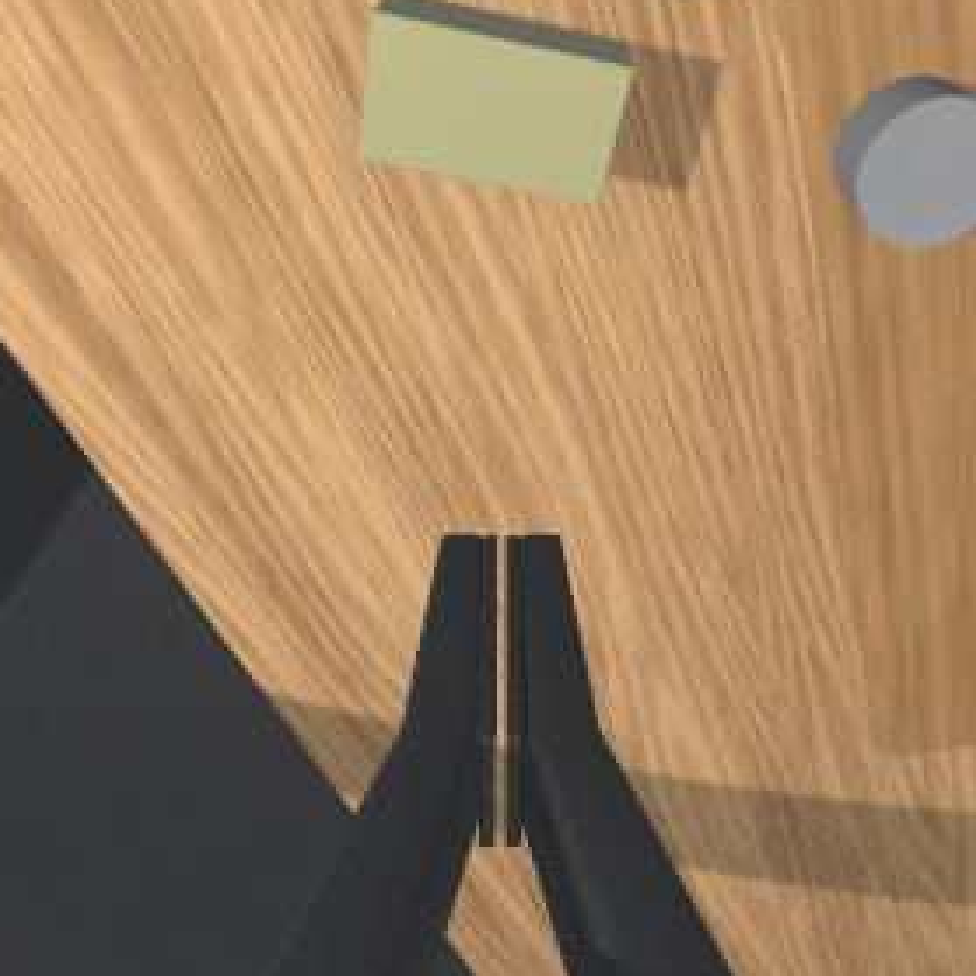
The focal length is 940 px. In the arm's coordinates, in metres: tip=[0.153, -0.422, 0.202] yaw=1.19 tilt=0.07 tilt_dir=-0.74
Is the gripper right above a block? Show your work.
Block: at (491, 99)
Going straight down, the gripper lands at: (517, 167)
Gap right in the picture ~ -0.007 m
Gap up in the picture ~ 0.019 m
Picture right, in the arm's axes = (cos(yaw), sin(yaw)) = (cos(1.19), sin(1.19)) = (0.372, 0.928)
Picture up, in the arm's axes = (-sin(yaw), cos(yaw)) = (-0.928, 0.372)
Move = gap right * picture right + gap up * picture up = -0.007 * (0.372, 0.928) + 0.019 * (-0.928, 0.372) = (-0.020, 0.001) m
Goal = tip + move = (0.153, -0.422) + (-0.020, 0.001) = (0.133, -0.421) m
Distance to move = sqrt((-0.020)**2 + 0.001**2) = 0.02002 m
Lined up (within 0.02 m)? 0.02002 >= 0.02, so no
